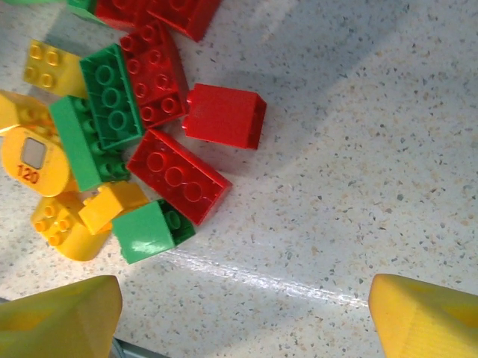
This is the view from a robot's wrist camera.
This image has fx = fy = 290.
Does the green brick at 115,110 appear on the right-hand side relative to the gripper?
No
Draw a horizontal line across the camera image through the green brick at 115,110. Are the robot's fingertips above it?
No.
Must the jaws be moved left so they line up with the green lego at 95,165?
Yes
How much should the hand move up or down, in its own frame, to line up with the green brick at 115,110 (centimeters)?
The gripper should go 2.9 centimeters up.
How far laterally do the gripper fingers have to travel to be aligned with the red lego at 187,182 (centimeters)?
3.6 centimeters left.
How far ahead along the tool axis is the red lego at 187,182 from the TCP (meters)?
Roughly 0.098 meters.
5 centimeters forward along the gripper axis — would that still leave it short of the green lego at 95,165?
Yes
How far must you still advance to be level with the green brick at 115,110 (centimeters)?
Something like 13.0 centimeters.
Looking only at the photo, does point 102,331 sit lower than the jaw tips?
Yes.
